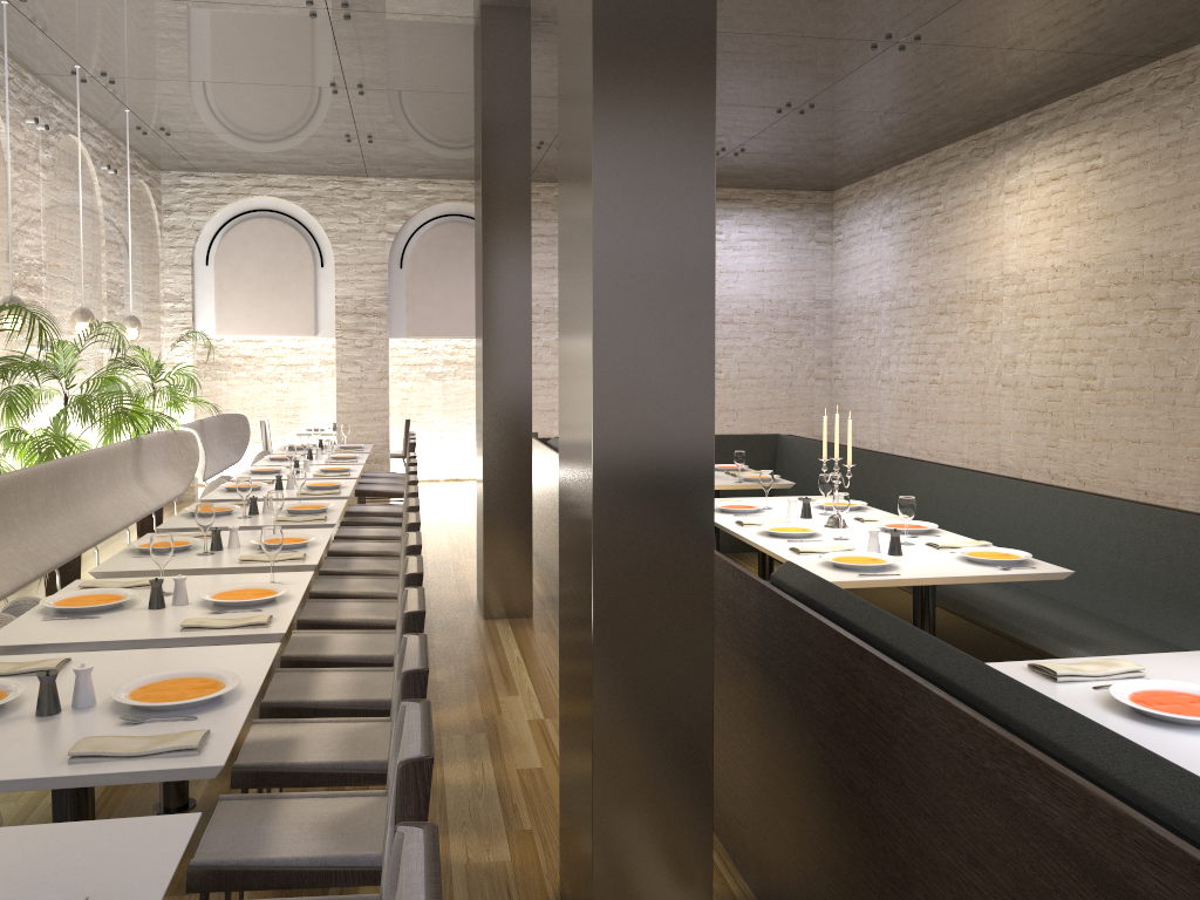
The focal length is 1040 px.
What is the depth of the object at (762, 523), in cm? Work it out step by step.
Endpoints: (734, 522), (789, 522)
True span ≈ 29.7 cm
Span in pixels = 789 − 734 = 55 px
Distance from the camera = focal length × true span / span in pixels = 1040 × 29.7 / 55 = 561.6 cm
